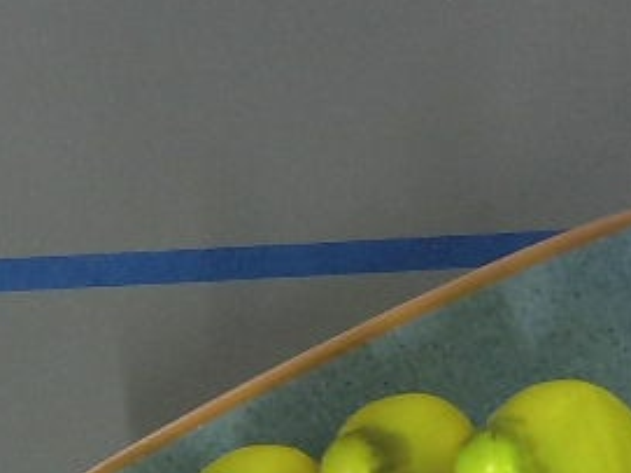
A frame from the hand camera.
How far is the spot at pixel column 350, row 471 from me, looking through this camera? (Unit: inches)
Approx. 8.4 inches.
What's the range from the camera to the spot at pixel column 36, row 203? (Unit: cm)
Approx. 32.8 centimeters.
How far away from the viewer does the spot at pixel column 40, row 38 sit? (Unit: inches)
Approx. 13.0 inches.
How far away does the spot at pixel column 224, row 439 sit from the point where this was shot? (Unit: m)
Approx. 0.275 meters.
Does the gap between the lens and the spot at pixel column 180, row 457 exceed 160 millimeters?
Yes.
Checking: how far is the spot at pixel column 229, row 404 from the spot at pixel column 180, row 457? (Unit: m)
Approx. 0.019 meters.
